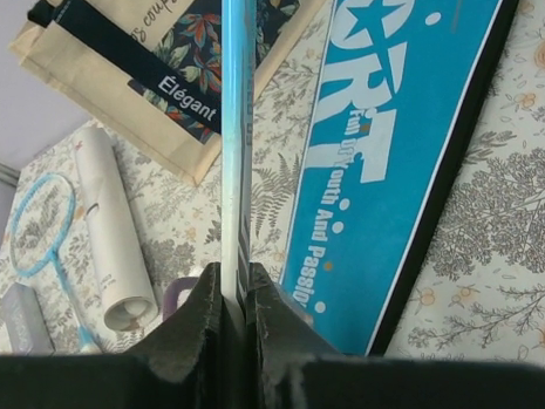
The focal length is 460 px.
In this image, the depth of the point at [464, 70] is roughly 17.1 inches.
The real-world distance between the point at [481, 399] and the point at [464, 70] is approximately 17.9 inches.
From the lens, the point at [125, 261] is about 22.5 inches away.
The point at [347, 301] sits 16.0 inches from the camera.
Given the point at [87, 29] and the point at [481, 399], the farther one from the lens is the point at [87, 29].
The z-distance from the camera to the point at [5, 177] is 40.8 inches.
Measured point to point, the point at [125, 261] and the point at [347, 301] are 11.9 inches apart.
